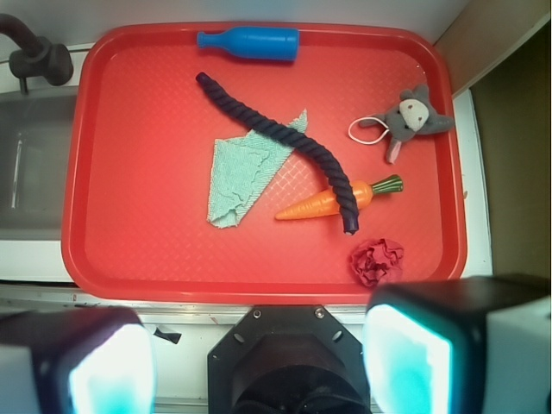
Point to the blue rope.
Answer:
[286, 140]

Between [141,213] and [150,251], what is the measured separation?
4.1 cm

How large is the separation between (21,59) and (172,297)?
302 millimetres

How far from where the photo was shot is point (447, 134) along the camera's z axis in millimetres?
297

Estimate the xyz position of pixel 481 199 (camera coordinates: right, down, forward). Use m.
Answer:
(0.249, -0.013, 0.307)

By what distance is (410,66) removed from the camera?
0.32 metres

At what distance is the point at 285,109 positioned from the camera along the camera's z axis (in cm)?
30.6

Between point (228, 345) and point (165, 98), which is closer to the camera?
point (228, 345)

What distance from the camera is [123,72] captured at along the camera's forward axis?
1.028 ft

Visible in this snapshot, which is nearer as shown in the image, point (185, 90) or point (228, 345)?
point (228, 345)

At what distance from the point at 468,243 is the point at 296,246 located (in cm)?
19.3

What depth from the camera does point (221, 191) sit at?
288 millimetres

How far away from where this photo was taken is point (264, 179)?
0.29m

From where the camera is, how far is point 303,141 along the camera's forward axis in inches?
11.21

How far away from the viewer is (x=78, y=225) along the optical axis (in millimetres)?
283

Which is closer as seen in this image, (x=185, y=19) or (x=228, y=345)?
(x=228, y=345)

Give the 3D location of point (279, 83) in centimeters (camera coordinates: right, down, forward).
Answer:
(1.9, -14.1, 31.0)

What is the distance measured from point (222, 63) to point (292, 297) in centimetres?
26.3
